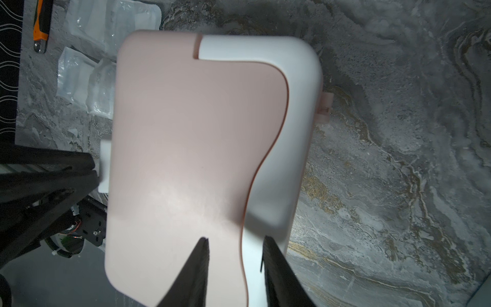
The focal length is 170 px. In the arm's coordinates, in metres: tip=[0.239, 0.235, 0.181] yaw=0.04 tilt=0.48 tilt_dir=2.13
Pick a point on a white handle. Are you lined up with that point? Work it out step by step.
White handle: at (297, 106)
Where the gripper would land: (247, 229)
Gap right in the picture ≈ 0.030 m
Gap up in the picture ≈ 0.074 m
Picture right, in the arm's axes = (cos(yaw), sin(yaw)) = (cos(0.04), sin(0.04)) = (0.999, 0.040)
Picture up, in the arm's axes = (-sin(yaw), cos(yaw)) = (-0.040, 0.999)
Move = gap right × picture right + gap up × picture up = 0.030 × (0.999, 0.040) + 0.074 × (-0.040, 0.999) = (0.027, 0.075) m
Goal = tip + move = (0.239, 0.235) + (0.027, 0.075) = (0.266, 0.310) m
Length of the move = √(0.027² + 0.075²) = 0.080 m
Lined up (within 0.02 m)? 0.080 ≥ 0.02, so no
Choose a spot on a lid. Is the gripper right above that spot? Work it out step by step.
Lid: at (186, 133)
Where the gripper would land: (247, 229)
Gap right in the picture ≈ -0.043 m
Gap up in the picture ≈ 0.060 m
Picture right, in the arm's axes = (cos(yaw), sin(yaw)) = (cos(0.04), sin(0.04)) = (0.999, 0.040)
Picture up, in the arm's axes = (-sin(yaw), cos(yaw)) = (-0.040, 0.999)
Move = gap right × picture right + gap up × picture up = -0.043 × (0.999, 0.040) + 0.060 × (-0.040, 0.999) = (-0.045, 0.058) m
Goal = tip + move = (0.239, 0.235) + (-0.045, 0.058) = (0.194, 0.293) m
Length of the move = √((-0.045)² + 0.058²) = 0.073 m
Lined up (within 0.02 m)? 0.073 ≥ 0.02, so no
